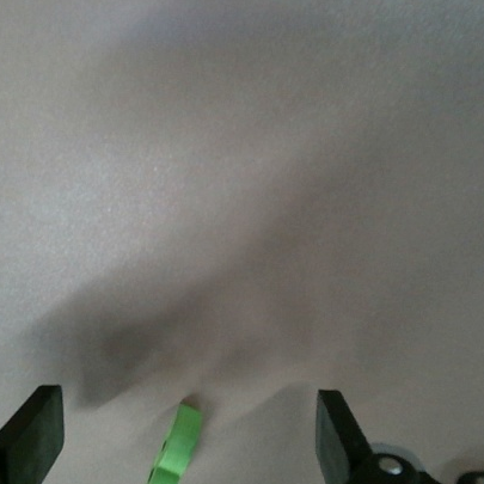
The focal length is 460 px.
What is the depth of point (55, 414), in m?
0.146
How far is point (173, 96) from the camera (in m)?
0.139
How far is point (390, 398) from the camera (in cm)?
16.0
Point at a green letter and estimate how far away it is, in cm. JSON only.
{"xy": [173, 459], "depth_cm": 14.6}
